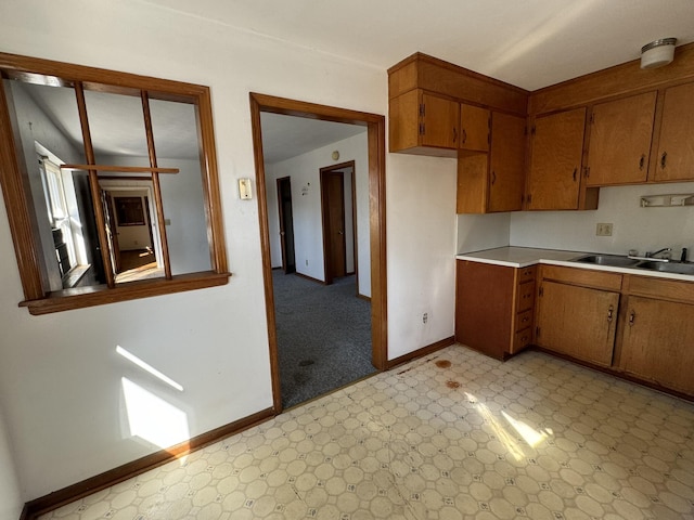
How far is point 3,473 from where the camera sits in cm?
128

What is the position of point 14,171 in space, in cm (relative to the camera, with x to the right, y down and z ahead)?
(-141, -37, 130)

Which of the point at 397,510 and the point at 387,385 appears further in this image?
the point at 387,385

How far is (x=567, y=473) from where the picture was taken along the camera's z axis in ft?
5.15

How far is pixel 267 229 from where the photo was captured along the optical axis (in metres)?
1.94

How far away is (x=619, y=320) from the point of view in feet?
7.50

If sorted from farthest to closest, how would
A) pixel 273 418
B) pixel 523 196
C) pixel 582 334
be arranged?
1. pixel 523 196
2. pixel 582 334
3. pixel 273 418

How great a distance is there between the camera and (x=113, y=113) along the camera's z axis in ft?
8.93

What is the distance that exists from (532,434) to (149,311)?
2.31 m

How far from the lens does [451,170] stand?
9.11 ft

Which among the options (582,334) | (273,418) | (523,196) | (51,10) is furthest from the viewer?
(523,196)

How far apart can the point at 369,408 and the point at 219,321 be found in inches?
46.3

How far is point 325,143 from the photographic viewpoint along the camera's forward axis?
474 cm

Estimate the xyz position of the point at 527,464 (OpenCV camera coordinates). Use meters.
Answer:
(0.96, 1.09, 1.64)

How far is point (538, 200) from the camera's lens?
2842mm

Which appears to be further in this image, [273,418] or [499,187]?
[499,187]

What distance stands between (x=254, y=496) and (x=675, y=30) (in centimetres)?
351

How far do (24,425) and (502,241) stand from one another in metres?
3.87

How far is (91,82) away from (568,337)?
11.7ft

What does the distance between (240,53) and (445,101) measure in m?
1.41

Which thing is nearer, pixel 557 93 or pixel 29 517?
pixel 29 517

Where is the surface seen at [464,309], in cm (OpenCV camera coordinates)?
(114, 48, 297)

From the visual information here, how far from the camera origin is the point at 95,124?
303cm
